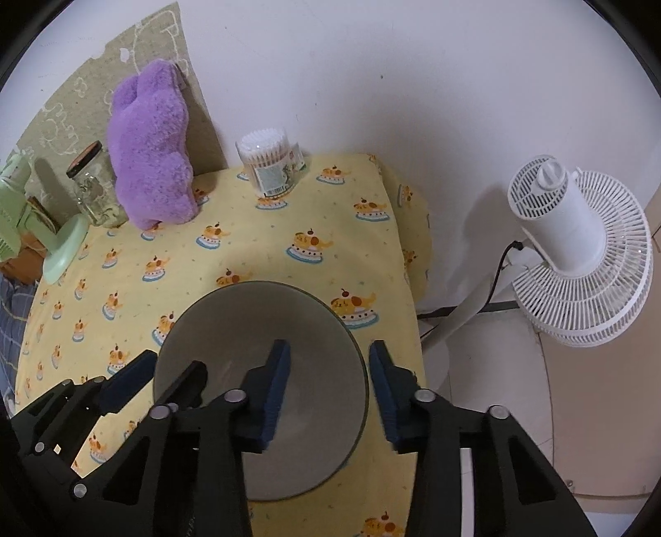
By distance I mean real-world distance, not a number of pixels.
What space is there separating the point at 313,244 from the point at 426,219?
0.250 metres

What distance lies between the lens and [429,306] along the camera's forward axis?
76.1 cm

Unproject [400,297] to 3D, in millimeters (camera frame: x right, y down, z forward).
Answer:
(61, 12, 210)

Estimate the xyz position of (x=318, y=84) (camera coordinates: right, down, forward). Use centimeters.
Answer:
(-1.2, -23.8, 23.7)

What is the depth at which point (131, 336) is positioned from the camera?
0.207 meters

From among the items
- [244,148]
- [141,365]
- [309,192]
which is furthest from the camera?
[309,192]

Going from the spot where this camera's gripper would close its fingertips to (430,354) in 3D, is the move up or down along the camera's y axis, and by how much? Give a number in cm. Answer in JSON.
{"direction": "down", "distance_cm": 22.8}

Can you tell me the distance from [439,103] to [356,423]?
1.176 ft

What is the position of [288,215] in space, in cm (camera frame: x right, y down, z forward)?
(-4.2, -7.2, 26.3)

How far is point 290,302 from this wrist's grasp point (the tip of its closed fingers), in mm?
34

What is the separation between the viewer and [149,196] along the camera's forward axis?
0.224 m

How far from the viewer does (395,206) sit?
1.233ft

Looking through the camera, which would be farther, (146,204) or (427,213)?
(427,213)

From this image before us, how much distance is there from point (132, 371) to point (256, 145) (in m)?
0.229

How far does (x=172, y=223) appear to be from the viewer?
272mm

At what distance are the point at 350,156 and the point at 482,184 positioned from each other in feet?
0.790

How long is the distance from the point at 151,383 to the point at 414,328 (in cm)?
24.5

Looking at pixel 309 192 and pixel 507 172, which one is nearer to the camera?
pixel 309 192

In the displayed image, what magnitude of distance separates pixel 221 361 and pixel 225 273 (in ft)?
0.374

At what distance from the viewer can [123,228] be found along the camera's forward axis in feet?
0.967

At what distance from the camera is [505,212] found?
0.409 meters

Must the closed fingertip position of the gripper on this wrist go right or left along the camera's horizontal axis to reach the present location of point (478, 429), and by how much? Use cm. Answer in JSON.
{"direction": "right", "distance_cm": 4.8}

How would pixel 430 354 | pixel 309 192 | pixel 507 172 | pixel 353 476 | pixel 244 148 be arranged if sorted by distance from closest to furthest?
pixel 353 476 < pixel 244 148 < pixel 309 192 < pixel 507 172 < pixel 430 354

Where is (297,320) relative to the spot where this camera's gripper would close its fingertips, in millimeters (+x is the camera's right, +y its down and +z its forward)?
(-17, -17, 1)

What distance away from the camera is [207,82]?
8.41 inches

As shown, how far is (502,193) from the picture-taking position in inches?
14.55

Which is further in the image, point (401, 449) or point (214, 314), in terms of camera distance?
point (214, 314)
